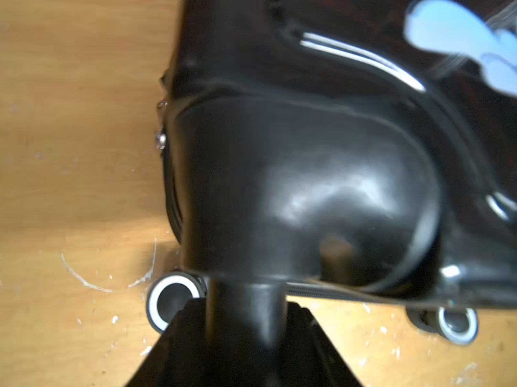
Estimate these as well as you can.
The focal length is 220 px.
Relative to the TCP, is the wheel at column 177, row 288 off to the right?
No
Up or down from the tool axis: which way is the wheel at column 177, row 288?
Down
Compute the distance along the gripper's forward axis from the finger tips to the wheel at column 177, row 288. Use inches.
3.3 in
